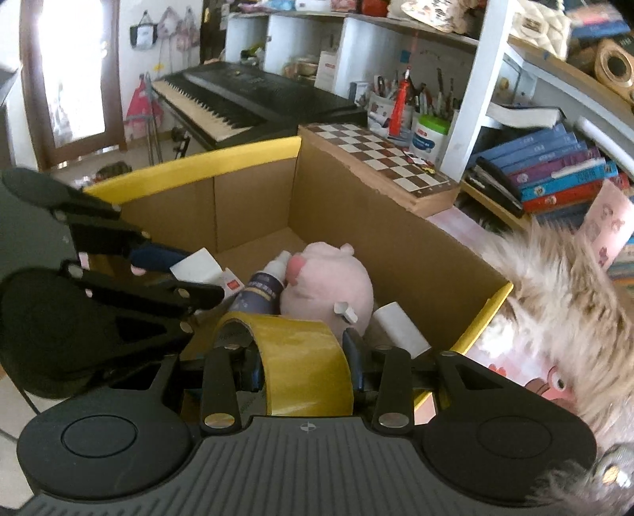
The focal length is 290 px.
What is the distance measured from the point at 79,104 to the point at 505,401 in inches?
110.32

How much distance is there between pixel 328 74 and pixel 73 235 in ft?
2.719

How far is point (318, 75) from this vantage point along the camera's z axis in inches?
30.30

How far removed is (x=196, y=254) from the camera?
180 millimetres

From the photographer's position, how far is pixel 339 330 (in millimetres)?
190

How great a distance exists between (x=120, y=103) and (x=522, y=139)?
258.5cm

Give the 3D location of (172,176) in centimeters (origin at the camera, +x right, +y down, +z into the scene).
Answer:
(-10.8, -7.0, 21.5)

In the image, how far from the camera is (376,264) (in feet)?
0.835

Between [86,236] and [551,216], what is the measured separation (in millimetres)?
607

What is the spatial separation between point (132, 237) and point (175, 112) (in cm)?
73.2

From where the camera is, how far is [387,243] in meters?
0.237

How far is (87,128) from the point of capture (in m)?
1.795

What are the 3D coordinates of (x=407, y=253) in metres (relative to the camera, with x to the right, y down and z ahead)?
(0.079, -0.009, 0.223)

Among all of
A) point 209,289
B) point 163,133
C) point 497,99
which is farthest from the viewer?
point 163,133

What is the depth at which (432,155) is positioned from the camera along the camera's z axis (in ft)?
1.809

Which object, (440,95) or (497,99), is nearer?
(497,99)

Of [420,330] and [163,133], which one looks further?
[163,133]

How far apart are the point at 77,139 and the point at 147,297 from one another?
8.991 ft

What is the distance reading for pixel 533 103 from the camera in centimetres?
45.4

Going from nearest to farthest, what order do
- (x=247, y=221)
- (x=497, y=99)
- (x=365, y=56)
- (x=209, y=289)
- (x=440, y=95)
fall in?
(x=209, y=289)
(x=247, y=221)
(x=497, y=99)
(x=440, y=95)
(x=365, y=56)

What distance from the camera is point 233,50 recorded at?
1081 mm

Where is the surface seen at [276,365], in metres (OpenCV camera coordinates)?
(-0.010, 0.035, 0.097)

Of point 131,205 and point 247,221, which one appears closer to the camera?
point 131,205
